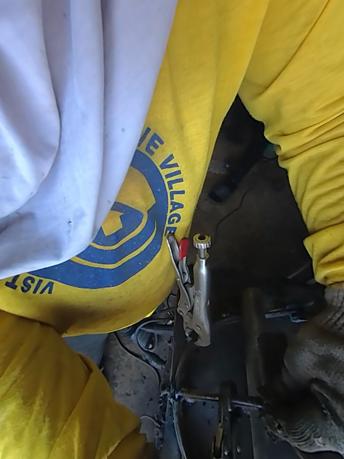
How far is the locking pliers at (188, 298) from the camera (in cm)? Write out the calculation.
Opposite edges: (198, 233), (198, 346)
Actual span parallel to the image plane ≈ 13.0 cm
Span in the image = 346 − 233 = 113 px
Focal length ≈ 230 px
Depth = focal length × actual span / span in the image = 230 × 13.0 / 113 = 26.5 cm
